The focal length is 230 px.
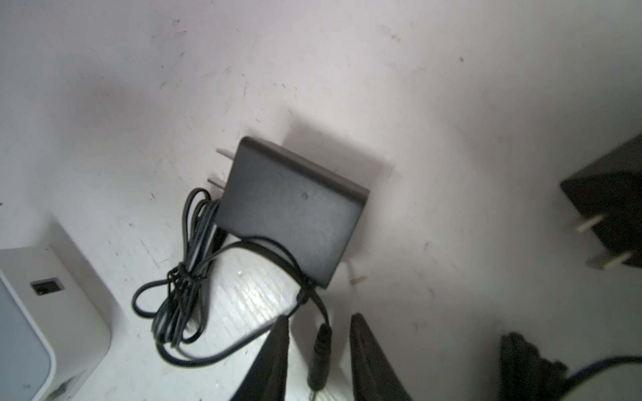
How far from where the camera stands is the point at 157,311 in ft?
0.342

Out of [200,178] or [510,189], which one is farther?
[200,178]

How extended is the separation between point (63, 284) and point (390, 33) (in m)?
0.202

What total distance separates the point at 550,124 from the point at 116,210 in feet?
0.685

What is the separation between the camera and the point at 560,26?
0.094 m

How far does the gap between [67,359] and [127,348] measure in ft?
0.069

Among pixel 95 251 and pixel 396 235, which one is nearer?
pixel 396 235

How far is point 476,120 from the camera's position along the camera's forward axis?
9.7cm

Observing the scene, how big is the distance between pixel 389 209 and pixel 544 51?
9.0 centimetres

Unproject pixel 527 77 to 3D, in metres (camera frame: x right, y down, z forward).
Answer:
(0.087, -0.047, 0.095)

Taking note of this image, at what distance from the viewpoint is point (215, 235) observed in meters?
0.102

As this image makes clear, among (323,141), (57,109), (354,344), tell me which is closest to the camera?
(354,344)

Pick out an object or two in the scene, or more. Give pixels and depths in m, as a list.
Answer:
- black power adapter (291, 208): 0.083 m

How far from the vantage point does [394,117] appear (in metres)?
0.102

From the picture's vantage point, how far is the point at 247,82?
0.114 metres

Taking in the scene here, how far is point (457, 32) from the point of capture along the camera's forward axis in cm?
10.1

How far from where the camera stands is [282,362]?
0.077 metres

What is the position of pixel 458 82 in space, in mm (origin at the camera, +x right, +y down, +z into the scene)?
(61, -47, 99)
